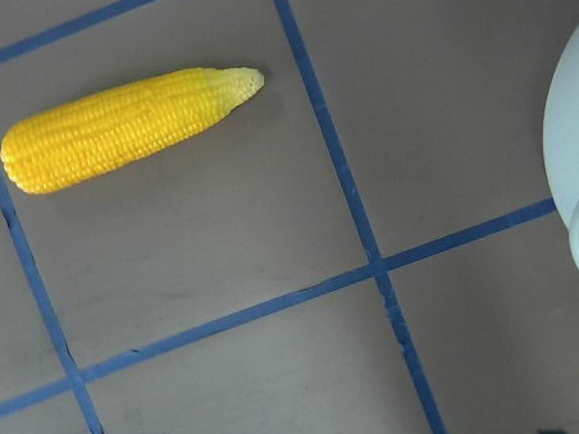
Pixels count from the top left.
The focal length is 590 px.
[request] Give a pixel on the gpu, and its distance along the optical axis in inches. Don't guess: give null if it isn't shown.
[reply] null
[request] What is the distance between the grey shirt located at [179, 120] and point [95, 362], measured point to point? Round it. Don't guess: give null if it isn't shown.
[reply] null
